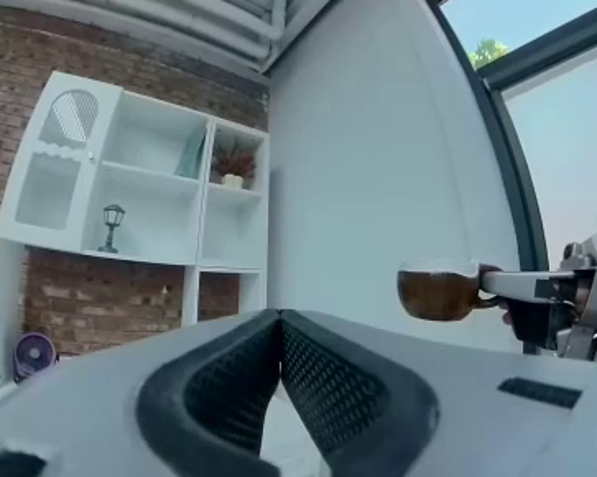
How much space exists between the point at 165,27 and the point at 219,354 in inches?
66.96

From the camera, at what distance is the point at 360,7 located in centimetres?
92.1

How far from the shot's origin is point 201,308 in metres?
1.188

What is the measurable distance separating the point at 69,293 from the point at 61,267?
11.8cm

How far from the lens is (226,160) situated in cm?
106.3

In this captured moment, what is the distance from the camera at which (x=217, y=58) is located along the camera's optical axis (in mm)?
1336

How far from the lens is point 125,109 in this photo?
83.2 cm

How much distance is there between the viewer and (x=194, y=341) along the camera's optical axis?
0.274 ft

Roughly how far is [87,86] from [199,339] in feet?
3.653

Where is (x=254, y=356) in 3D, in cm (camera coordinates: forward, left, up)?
(9.7, 1.7, -4.7)

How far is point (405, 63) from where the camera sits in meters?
0.754

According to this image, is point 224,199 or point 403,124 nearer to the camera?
point 403,124

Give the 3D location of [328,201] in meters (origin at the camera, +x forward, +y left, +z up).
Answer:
(1.058, -0.129, 0.157)

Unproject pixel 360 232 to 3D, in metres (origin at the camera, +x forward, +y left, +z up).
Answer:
(0.915, -0.231, 0.018)

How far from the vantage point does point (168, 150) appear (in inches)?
41.66

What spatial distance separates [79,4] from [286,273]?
1.885m

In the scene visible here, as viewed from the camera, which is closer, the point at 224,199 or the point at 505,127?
the point at 505,127

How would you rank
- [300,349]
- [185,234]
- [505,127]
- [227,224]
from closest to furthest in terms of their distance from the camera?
[300,349]
[505,127]
[185,234]
[227,224]

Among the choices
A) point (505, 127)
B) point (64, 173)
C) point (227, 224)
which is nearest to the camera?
point (64, 173)

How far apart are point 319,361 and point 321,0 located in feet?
5.675

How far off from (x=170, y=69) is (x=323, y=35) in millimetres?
967

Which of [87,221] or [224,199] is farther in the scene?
[224,199]

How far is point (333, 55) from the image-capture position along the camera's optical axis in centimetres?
108.9
